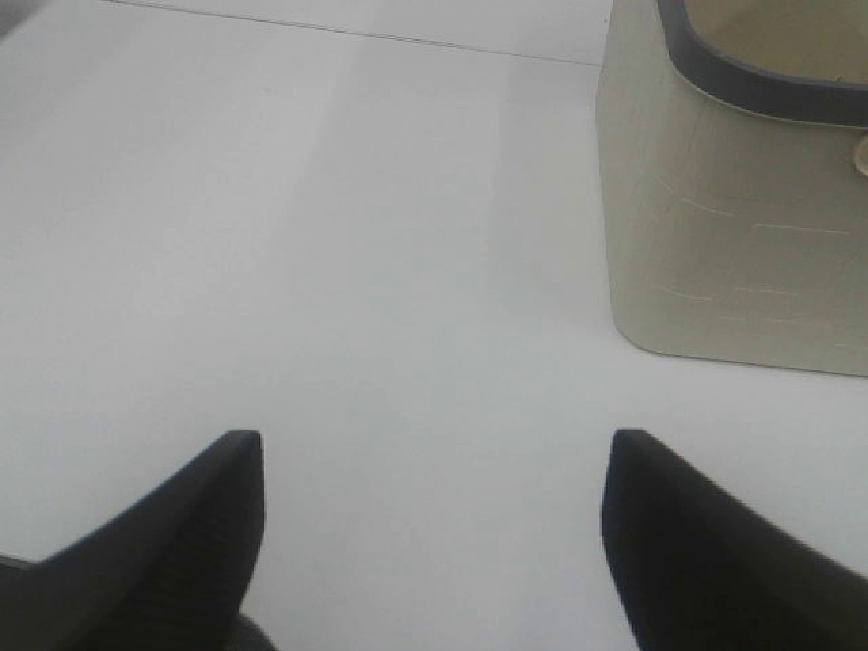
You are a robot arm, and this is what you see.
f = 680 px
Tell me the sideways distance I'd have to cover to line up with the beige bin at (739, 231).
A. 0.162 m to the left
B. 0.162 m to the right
B. 0.162 m to the right
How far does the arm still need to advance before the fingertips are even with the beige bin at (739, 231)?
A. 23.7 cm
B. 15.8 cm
A. 23.7 cm
